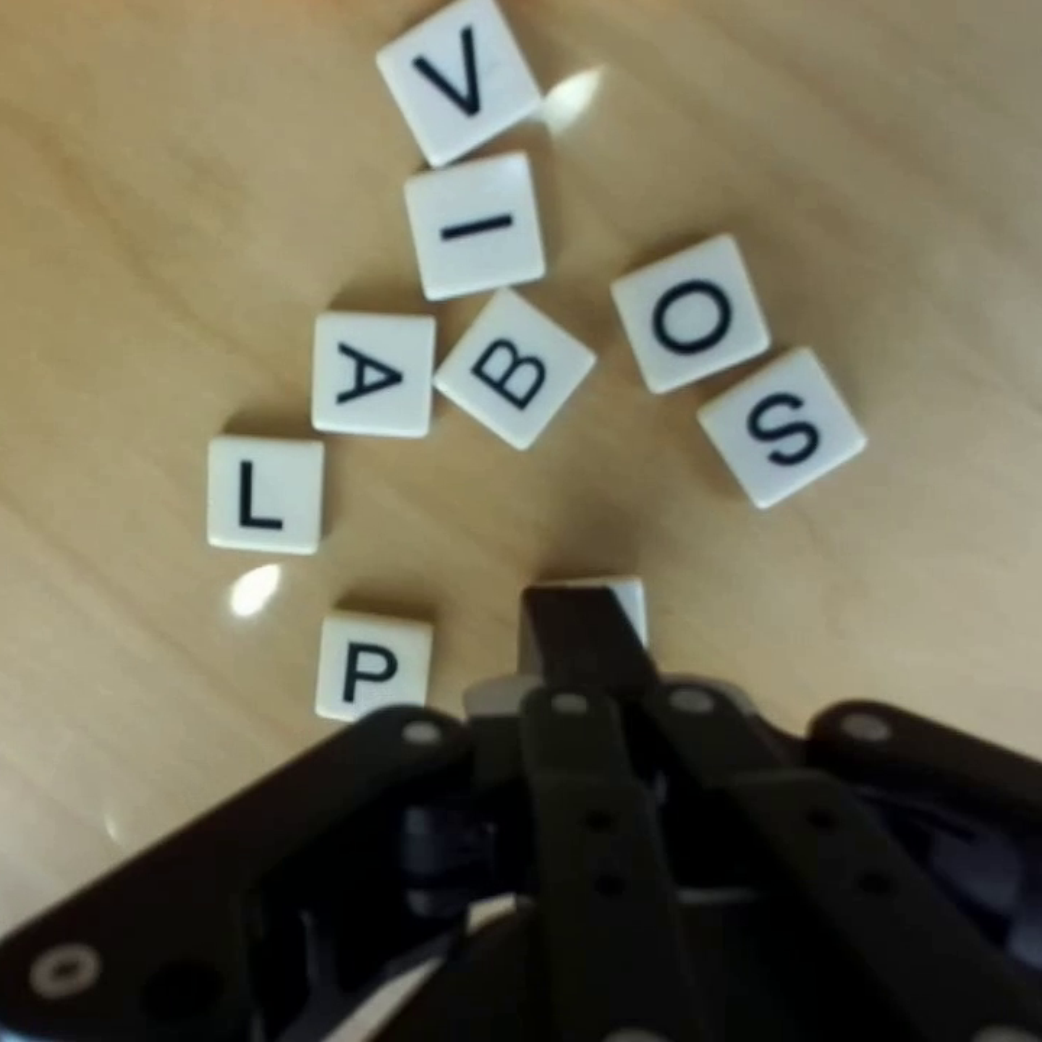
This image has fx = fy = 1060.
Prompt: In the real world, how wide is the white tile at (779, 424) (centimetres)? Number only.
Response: 1.9

